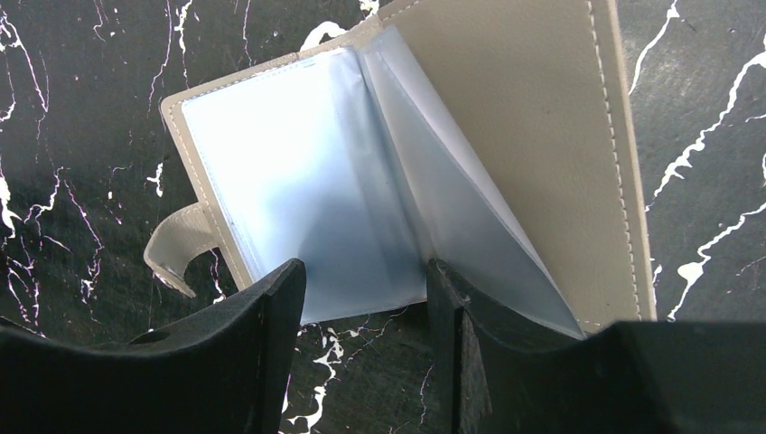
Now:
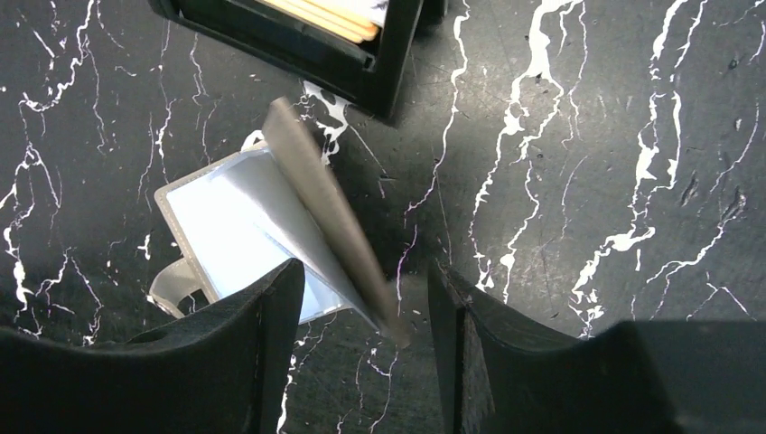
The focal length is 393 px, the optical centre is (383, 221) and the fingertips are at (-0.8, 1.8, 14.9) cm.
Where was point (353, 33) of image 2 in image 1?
out of view
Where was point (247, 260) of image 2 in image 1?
[288, 217]
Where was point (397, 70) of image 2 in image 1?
out of view
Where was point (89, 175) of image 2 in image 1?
[84, 70]
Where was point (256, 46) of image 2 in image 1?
out of view
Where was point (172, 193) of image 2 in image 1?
[189, 103]
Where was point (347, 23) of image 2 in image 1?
out of view
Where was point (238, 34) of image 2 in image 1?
out of view
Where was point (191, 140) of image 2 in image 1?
[227, 29]
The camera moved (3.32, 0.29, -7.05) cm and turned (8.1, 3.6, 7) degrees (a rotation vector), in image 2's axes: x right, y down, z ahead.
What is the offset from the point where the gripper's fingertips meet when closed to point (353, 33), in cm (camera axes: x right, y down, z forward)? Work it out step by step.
In image 1: out of view, so can't triangulate
Depth ~ 16.0 cm
Right of the camera = (x - centre x) * depth / focal length = (353 - 383) * 16.0 / 393 = -1.2 cm
Down from the camera = (y - centre y) * depth / focal length = (33 - 221) * 16.0 / 393 = -7.7 cm
Offset = (right, down, depth) - fingertips = (-1.2, -7.7, 16.0) - (-0.8, 1.8, 14.9) = (-0.4, -9.5, 1.1) cm
Between the fingers? no
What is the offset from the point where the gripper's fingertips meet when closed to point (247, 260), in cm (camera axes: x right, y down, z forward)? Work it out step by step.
In image 1: (288, 217)
Lens distortion: small
With the camera's turn undone = (288, 217) rotated by (-8.1, -3.6, -7) degrees = (264, 287)
Disparity in y = 287 - 260 = 27 px
Pixels from centre = 287 - 221 = 66 px
Depth = (focal length * move down - pixels from centre * move ahead) / disparity = (393 * 0.29 - 66 * (-7.05)) / 27 = (113.97 - (-465.3)) / 27 = 579.27 / 27 = 21.5 cm
Right of the camera = (x - centre x) * depth / focal length = (247 - 383) * 21.5 / 393 = -7.4 cm
Down from the camera = (y - centre y) * depth / focal length = (260 - 221) * 21.5 / 393 = 2.1 cm
Offset = (right, down, depth) - fingertips = (-7.4, 2.1, 21.5) - (-0.8, 1.8, 14.9) = (-6.6, 0.3, 6.6) cm
Between the fingers? no
